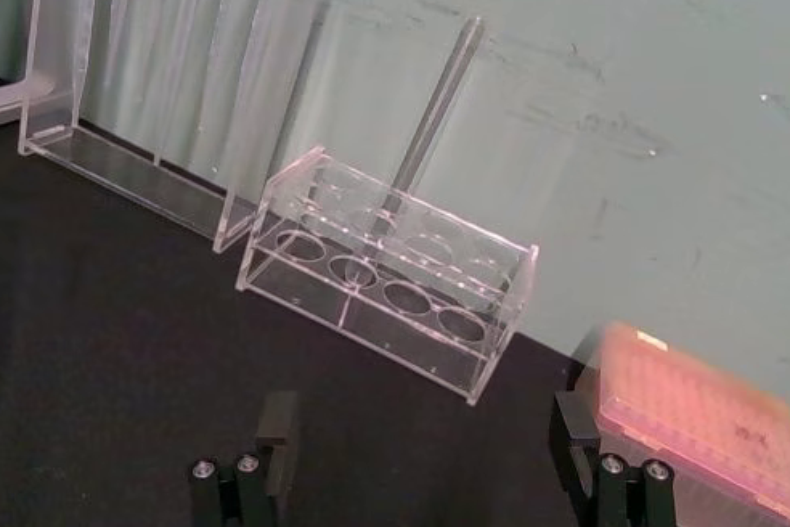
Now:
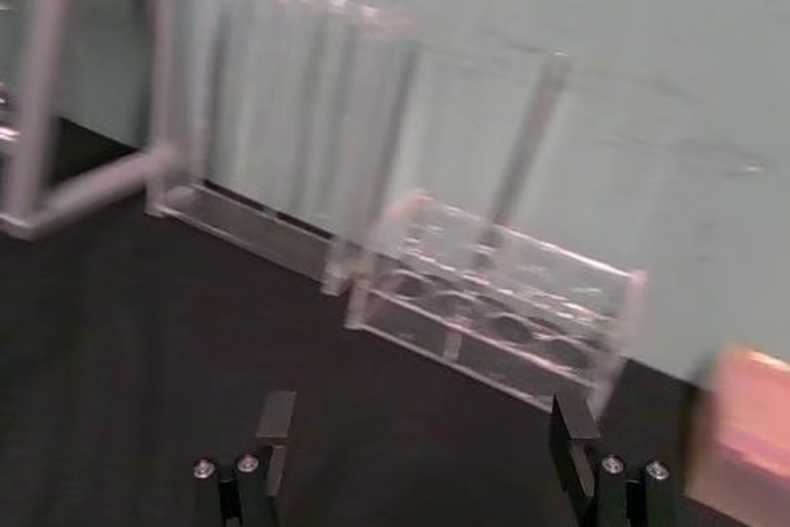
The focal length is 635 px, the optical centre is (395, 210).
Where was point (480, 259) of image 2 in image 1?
[379, 224]
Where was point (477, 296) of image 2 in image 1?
[374, 262]
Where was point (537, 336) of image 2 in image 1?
[432, 307]
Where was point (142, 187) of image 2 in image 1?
[6, 120]
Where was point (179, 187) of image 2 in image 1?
[52, 124]
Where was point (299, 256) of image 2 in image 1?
[184, 209]
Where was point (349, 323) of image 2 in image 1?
[237, 284]
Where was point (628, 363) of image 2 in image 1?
[515, 337]
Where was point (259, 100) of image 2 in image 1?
[151, 36]
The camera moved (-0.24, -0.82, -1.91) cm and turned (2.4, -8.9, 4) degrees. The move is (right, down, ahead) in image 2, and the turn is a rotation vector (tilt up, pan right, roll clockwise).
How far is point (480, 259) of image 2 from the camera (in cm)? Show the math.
Match in image 1: (379, 224)
Lens distortion: small
With the camera's turn undone = (379, 224) rotated by (-2.4, 8.9, -4) degrees = (480, 249)
Parallax in y = 249 − 259 = -10 px
Pixels from centre = 249 − 210 = 39 px
Depth = (focal length × move down − pixels from centre × move ahead) / parallax = (635 × (-0.82) − 39 × (-1.91)) / (-10) = (-520.7 − (-74.49)) / (-10) = -446.21 / (-10) = 44.6 cm
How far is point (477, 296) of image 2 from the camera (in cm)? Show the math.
Match in image 1: (374, 262)
Lens distortion: small
With the camera's turn undone = (374, 262) rotated by (-2.4, 8.9, -4) degrees = (478, 287)
Parallax in y = 287 − 296 = -9 px, too small to triangulate
Depth by eye ≈ 44.3 cm
